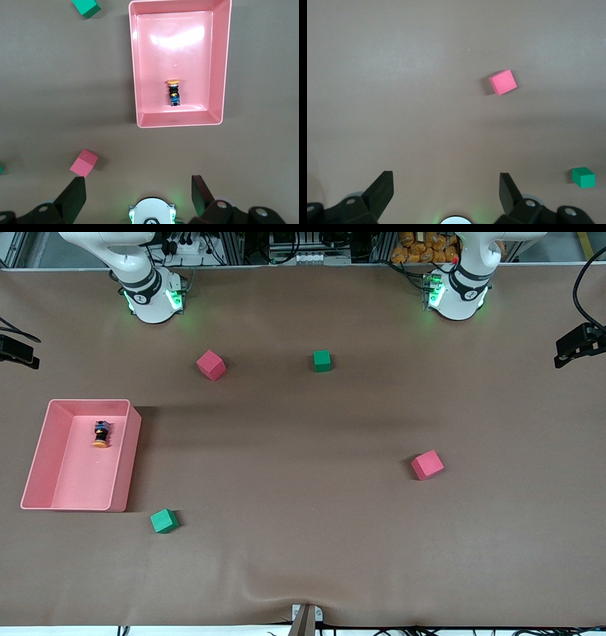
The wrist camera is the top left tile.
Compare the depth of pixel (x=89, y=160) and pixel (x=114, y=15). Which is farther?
Pixel (x=89, y=160).
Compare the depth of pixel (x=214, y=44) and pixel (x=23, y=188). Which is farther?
Pixel (x=23, y=188).
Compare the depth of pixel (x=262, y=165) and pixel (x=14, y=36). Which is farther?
Pixel (x=262, y=165).
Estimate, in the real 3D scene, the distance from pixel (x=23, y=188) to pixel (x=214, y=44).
864 millimetres.
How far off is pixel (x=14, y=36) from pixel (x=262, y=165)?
929 millimetres.
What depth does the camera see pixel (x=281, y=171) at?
672 millimetres.
